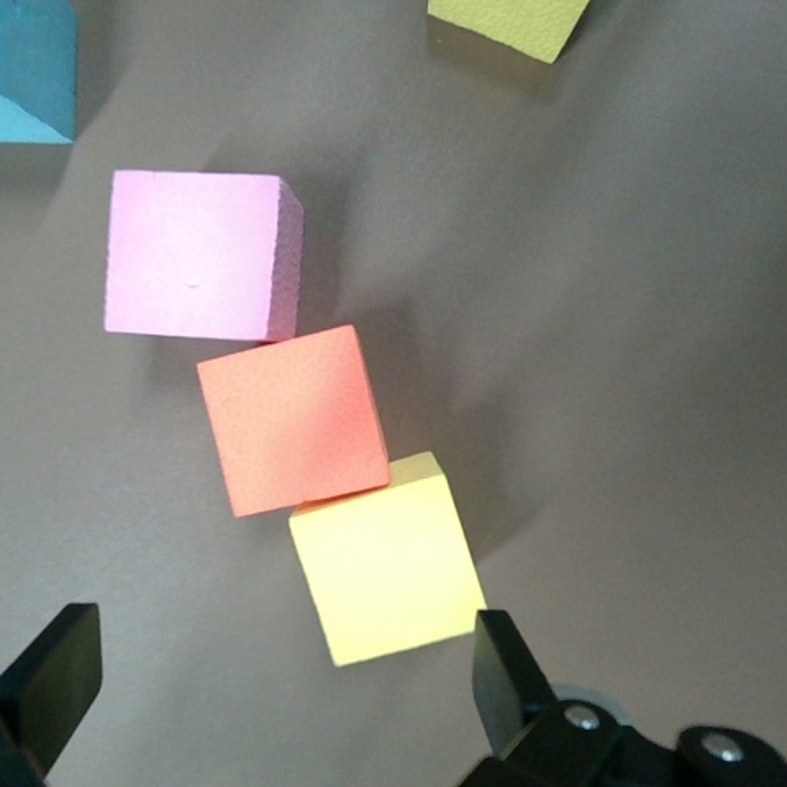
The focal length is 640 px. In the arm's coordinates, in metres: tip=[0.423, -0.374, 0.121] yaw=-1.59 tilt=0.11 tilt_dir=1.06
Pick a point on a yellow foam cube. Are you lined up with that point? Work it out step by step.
Yellow foam cube: pixel (386, 559)
Spot straight below the gripper: (320, 559)
Gap right in the picture ~ 0.025 m
Gap up in the picture ~ 0.000 m
Picture right, in the arm's axes = (cos(yaw), sin(yaw)) = (cos(-1.59), sin(-1.59)) = (-0.019, -1.000)
Picture up, in the arm's axes = (-sin(yaw), cos(yaw)) = (1.000, -0.019)
Move = gap right * picture right + gap up * picture up = 0.025 * (-0.019, -1.000) + 0.000 * (1.000, -0.019) = (0.000, -0.025) m
New position = tip + move = (0.423, -0.374) + (0.000, -0.025) = (0.423, -0.399) m
Length of the move = sqrt(0.000**2 + (-0.025)**2) = 0.025 m
Lined up (within 0.02 m)? 0.025 >= 0.02, so no
